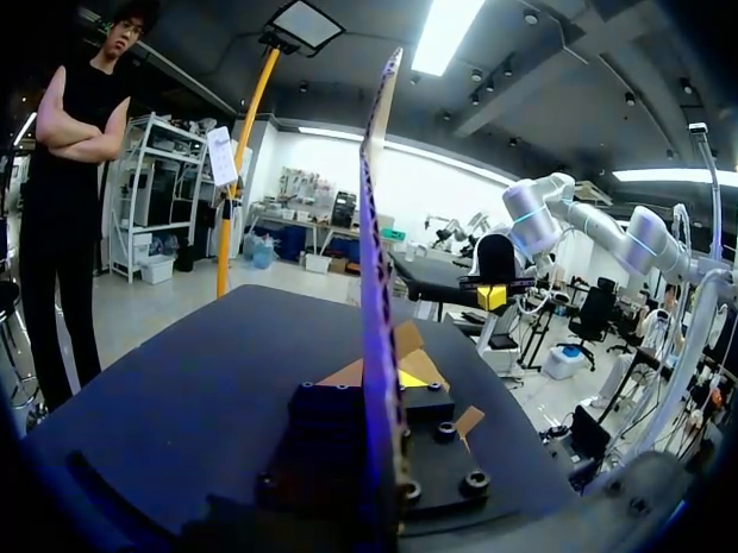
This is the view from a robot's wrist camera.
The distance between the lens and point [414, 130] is 4.10 m.
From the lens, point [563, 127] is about 2.62 m away.
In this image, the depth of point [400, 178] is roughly 4.66 m.
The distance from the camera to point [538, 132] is 3.20 m.
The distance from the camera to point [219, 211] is 3.40 m.
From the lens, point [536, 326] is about 1.86 m away.
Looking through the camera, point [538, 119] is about 2.79 m away.
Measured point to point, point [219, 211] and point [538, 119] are 5.40 m apart.
